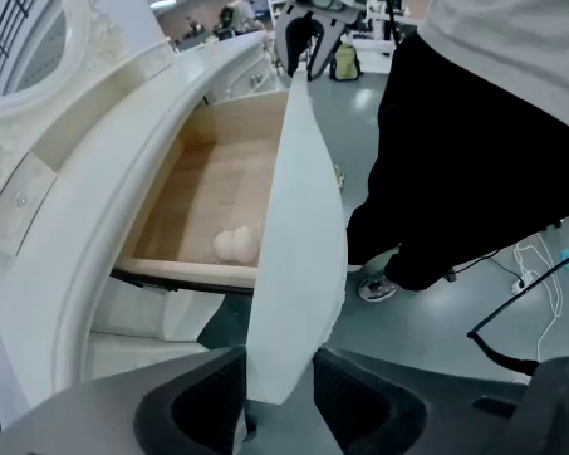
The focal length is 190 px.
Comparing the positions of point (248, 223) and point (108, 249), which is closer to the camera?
point (108, 249)

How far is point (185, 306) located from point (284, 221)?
20.8cm

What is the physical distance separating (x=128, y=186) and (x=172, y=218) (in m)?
0.156

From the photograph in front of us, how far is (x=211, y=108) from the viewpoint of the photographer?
1.019 ft

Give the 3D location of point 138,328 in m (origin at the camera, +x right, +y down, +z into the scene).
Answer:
(-0.183, 0.120, 0.177)

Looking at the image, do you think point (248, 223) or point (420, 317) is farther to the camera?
point (420, 317)

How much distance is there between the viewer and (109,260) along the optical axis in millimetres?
114

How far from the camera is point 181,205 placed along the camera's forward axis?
29.2 cm

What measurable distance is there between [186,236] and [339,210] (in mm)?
229

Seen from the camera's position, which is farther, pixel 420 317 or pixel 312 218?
pixel 420 317

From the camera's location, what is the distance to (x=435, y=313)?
2.248 feet

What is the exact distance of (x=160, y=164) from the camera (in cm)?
17.4

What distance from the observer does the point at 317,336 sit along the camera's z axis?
87 millimetres

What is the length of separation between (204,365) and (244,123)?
1.217 ft

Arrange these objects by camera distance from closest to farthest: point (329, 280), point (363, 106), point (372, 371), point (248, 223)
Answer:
point (372, 371) < point (329, 280) < point (248, 223) < point (363, 106)

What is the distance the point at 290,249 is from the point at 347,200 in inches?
41.10

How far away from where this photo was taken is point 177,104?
0.203 metres

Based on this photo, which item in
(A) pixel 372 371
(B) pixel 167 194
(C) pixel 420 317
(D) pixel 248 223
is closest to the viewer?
(A) pixel 372 371

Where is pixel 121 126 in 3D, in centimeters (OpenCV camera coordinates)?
(-23.8, -16.0, 21.6)

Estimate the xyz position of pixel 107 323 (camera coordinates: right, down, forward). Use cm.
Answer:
(-18.5, 9.3, 13.4)

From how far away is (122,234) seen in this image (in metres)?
0.127

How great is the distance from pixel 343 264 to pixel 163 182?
36.3cm

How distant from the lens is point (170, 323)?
0.695 ft
